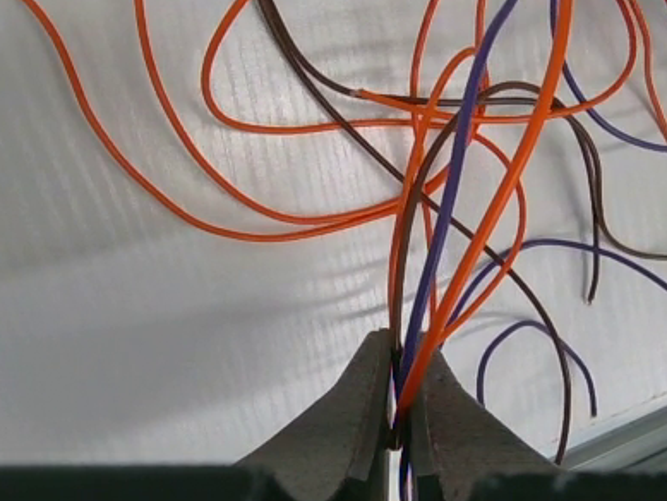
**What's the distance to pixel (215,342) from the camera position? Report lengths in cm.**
18.3cm

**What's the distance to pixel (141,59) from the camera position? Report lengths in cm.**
16.7cm

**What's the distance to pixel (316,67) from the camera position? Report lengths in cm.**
17.9cm

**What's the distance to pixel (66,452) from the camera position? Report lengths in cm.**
17.7cm

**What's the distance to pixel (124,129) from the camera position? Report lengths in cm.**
16.9cm

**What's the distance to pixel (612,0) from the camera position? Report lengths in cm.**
20.0cm

